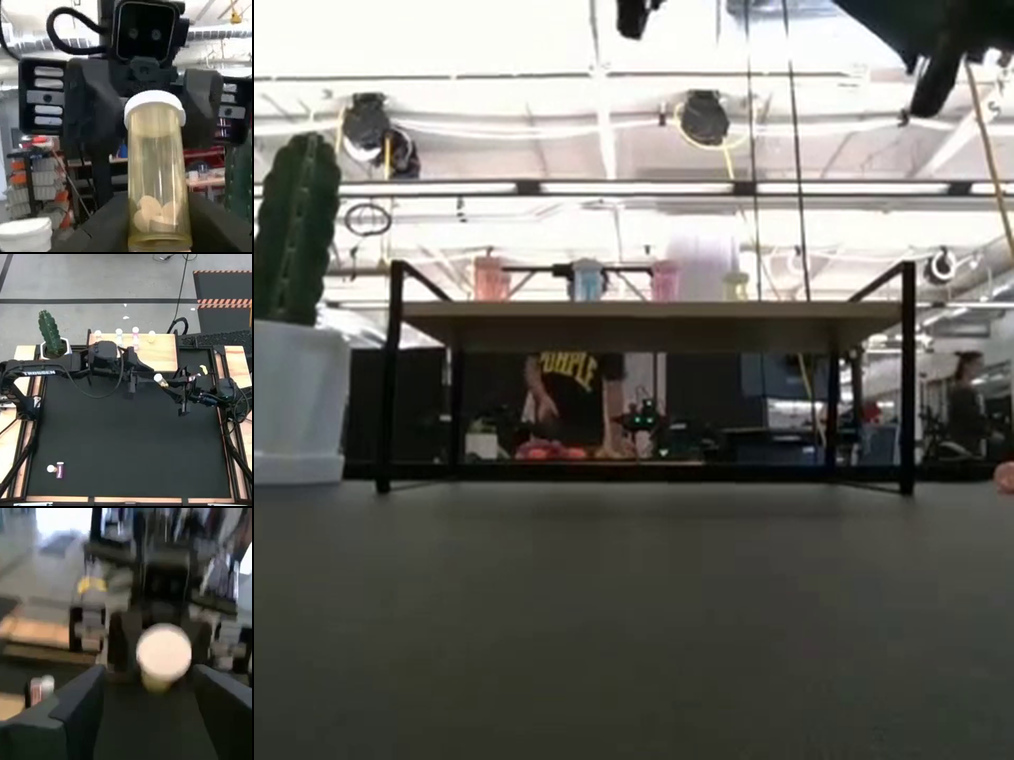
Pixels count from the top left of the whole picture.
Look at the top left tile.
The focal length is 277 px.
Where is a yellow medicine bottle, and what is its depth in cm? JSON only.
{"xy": [153, 189], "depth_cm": 9.7}
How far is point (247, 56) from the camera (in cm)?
463.6
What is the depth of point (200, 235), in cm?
8.7
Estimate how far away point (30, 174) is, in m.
2.532
